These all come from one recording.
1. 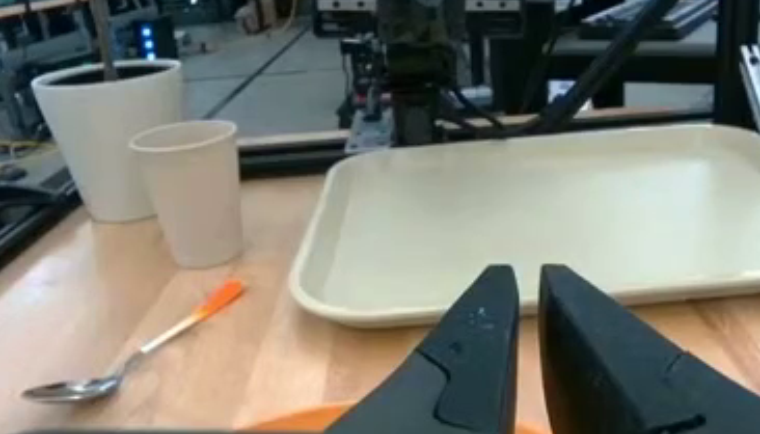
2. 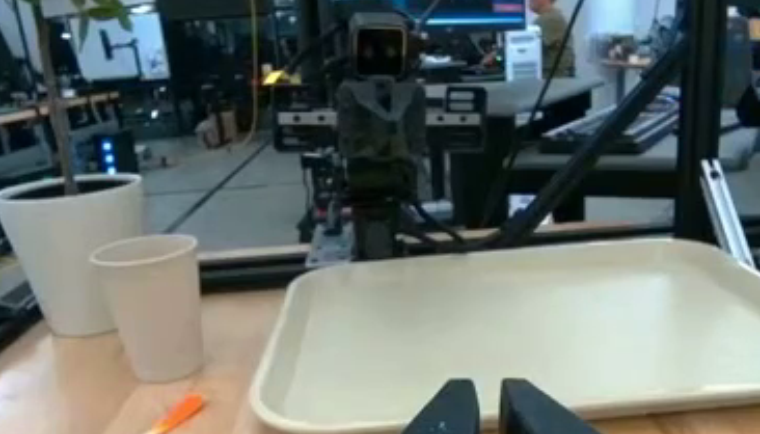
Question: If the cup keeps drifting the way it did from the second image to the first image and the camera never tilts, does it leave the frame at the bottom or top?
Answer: top

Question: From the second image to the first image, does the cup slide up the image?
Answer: yes

